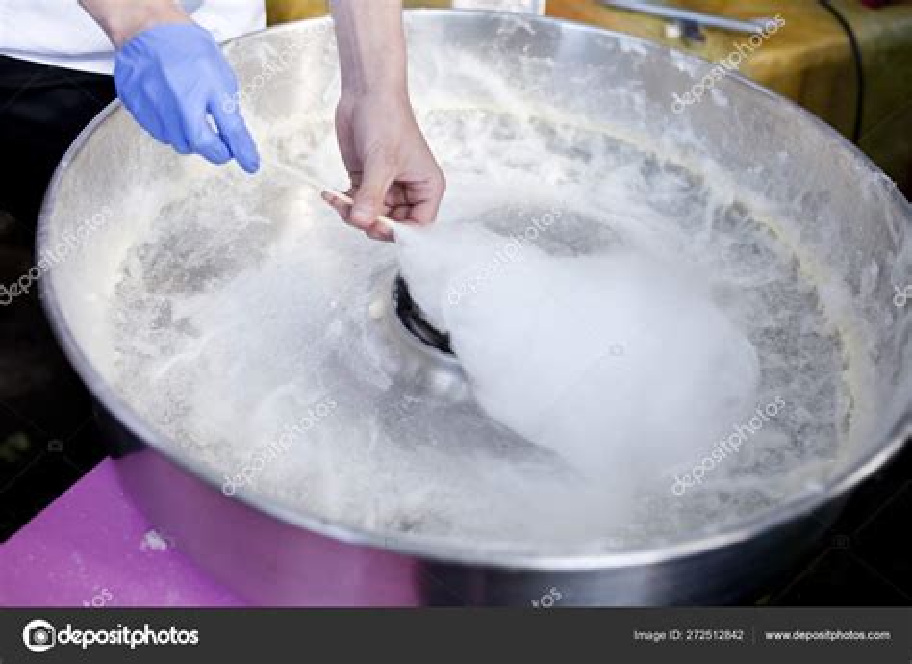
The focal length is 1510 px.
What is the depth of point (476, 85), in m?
1.616
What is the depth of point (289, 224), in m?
1.488
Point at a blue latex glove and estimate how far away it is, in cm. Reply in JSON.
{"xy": [185, 93], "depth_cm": 123.9}
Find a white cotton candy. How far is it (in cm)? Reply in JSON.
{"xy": [587, 349], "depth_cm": 128.1}
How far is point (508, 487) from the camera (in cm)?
121.4
